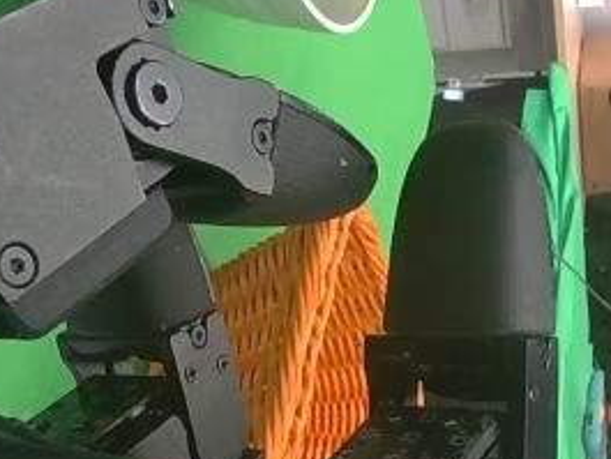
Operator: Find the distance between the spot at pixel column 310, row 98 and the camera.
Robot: around 0.61 meters
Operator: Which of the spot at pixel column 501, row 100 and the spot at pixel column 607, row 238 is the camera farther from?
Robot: the spot at pixel column 607, row 238
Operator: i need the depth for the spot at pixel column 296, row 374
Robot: around 0.34 meters
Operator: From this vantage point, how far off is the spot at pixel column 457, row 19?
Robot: around 2.29 meters
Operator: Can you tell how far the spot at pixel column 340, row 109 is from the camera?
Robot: around 0.67 meters
